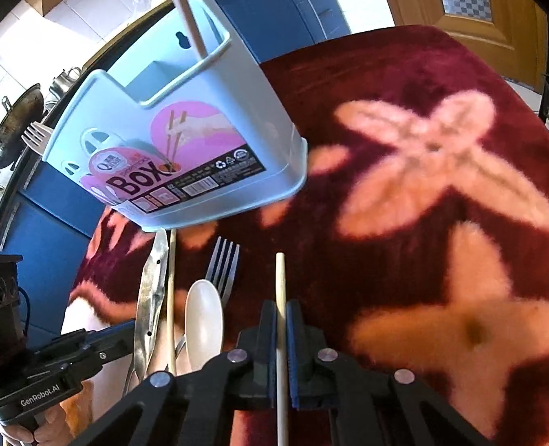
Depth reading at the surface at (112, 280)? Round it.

Its depth is about 22 centimeters.

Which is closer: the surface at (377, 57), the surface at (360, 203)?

That's the surface at (360, 203).

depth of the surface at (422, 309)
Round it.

Roughly 9 centimeters from the viewpoint.

